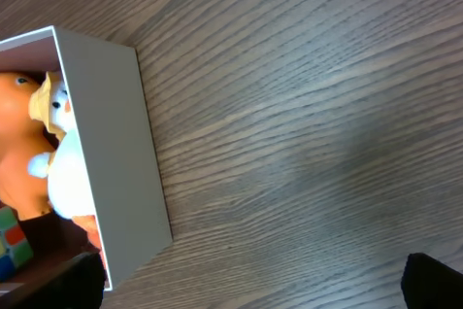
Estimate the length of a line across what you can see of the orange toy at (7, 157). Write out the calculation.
Physical size ~ 11.9 cm
Endpoints: (5, 203), (11, 73)
Size in the image = sqrt((11 - 5)**2 + (203 - 73)**2) = 130 px
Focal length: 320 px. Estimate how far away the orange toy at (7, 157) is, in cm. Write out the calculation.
Distance from the camera = focal length * physical size / size in the image = 320 * 11.9 / 130 = 29.3 cm
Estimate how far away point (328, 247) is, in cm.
27.4
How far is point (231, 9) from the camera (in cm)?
26.6
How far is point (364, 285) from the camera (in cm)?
27.1
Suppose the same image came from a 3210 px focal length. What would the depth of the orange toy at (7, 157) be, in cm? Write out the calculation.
Distance from the camera = focal length * physical size / size in the image = 3210 * 11.9 / 130 = 293.8 cm
